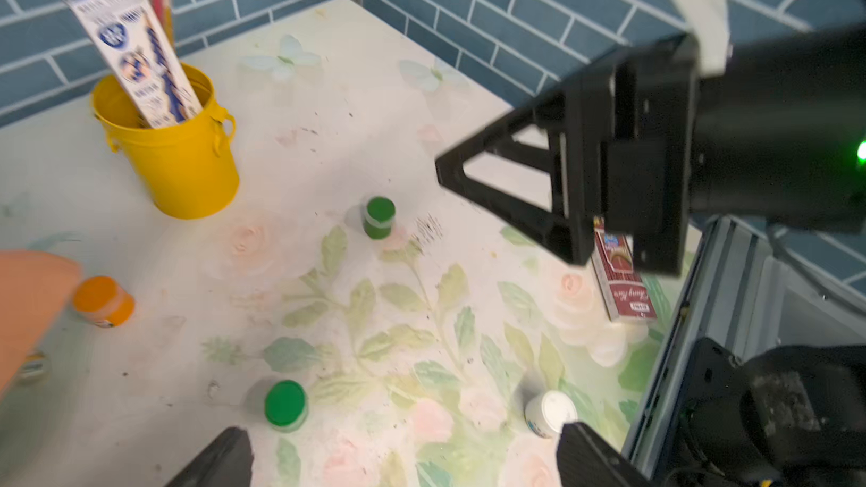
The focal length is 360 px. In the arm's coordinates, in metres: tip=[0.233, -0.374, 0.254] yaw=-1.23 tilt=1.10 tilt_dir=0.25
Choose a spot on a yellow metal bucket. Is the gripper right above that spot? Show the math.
Yellow metal bucket: at (181, 159)
Spot straight below the gripper: (355, 479)
Offset right in the image ≈ -0.180 m
Offset up in the image ≈ 0.223 m
Image right, in the arm's axes = (cos(yaw), sin(yaw)) = (cos(-1.23), sin(-1.23)) = (0.334, -0.942)
Image up, in the arm's axes = (-sin(yaw), cos(yaw)) = (0.942, 0.334)
Move = offset right × image right + offset up × image up = -0.180 × (0.334, -0.942) + 0.223 × (0.942, 0.334) = (0.150, 0.244) m
Target = tip + move = (0.233, -0.374) + (0.150, 0.244) = (0.383, -0.130) m
Length of the move = √(0.150² + 0.244²) = 0.286 m
Lined up (within 0.02 m)? 0.286 ≥ 0.02, so no
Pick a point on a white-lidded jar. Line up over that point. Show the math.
White-lidded jar: at (549, 411)
Spot straight below the gripper: (355, 479)
Offset right in the image ≈ 0.164 m
Offset up in the image ≈ 0.045 m
Image right, in the arm's axes = (cos(yaw), sin(yaw)) = (cos(-1.23), sin(-1.23)) = (0.334, -0.942)
Image up, in the arm's axes = (-sin(yaw), cos(yaw)) = (0.942, 0.334)
Move = offset right × image right + offset up × image up = 0.164 × (0.334, -0.942) + 0.045 × (0.942, 0.334) = (0.097, -0.139) m
Target = tip + move = (0.233, -0.374) + (0.097, -0.139) = (0.330, -0.513) m
Length of the move = √(0.097² + (-0.139)²) = 0.169 m
Lined up to begin with (within 0.02 m)? 0.169 ≥ 0.02, so no
